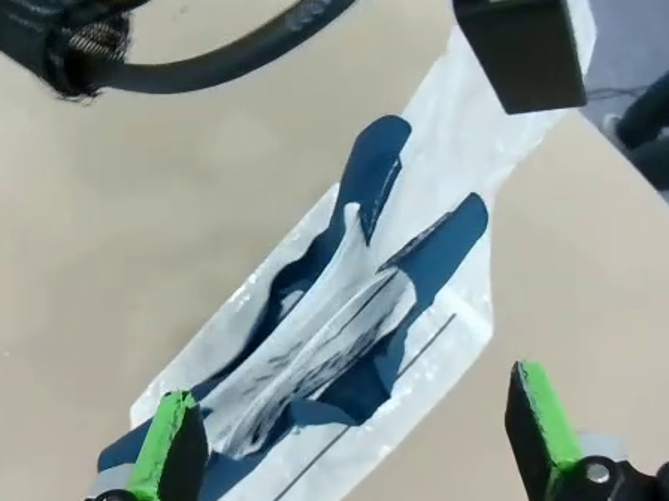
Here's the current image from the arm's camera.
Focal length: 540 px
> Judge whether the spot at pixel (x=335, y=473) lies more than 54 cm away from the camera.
No.
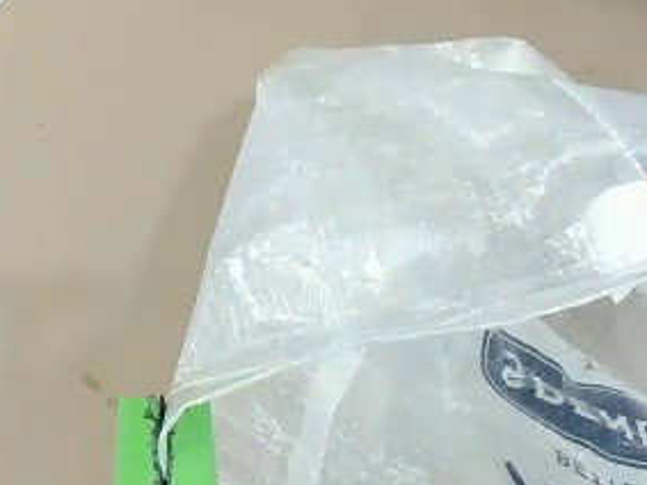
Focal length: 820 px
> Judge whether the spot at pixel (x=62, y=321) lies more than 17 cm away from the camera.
Yes.
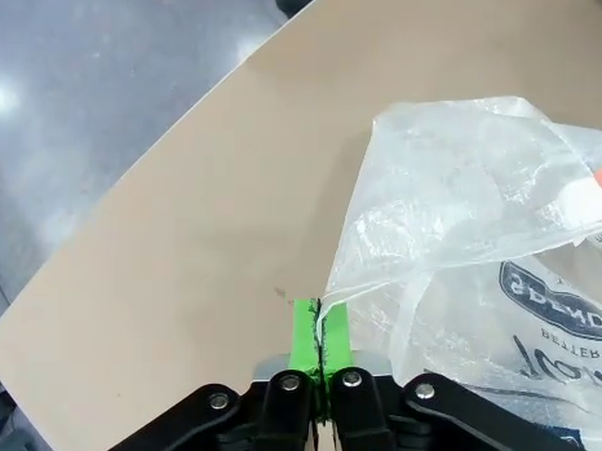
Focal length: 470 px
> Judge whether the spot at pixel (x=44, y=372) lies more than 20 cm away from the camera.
Yes.
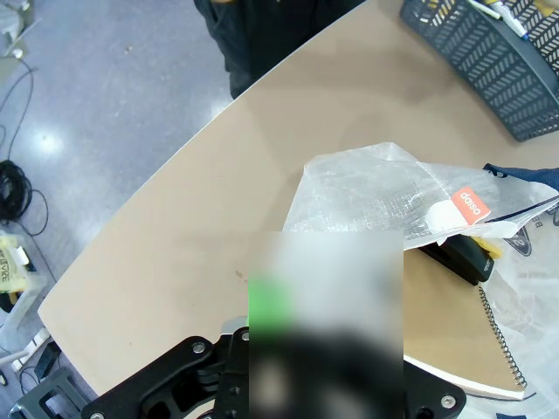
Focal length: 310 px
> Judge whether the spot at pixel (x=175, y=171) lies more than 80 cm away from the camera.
No.
